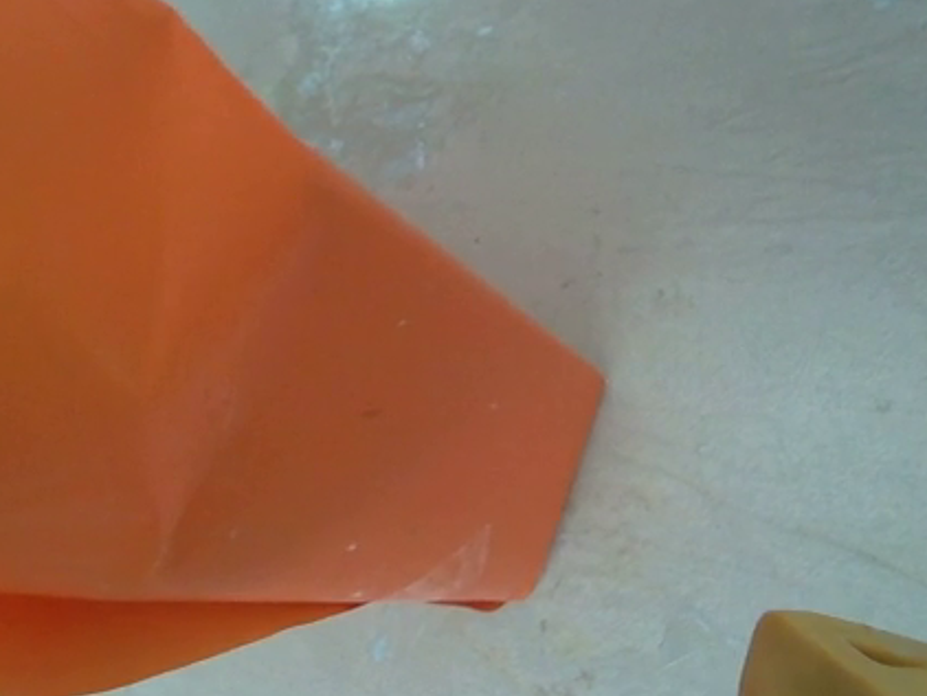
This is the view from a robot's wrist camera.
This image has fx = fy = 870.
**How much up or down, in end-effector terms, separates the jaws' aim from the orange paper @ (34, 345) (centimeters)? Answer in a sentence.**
In end-effector coordinates, the vertical delta from the gripper's pointing axis to the orange paper is 2.9 centimeters up.

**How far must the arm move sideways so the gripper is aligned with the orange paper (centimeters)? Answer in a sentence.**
The left-right offset of the orange paper with respect to the end effector is 3.5 centimeters left.

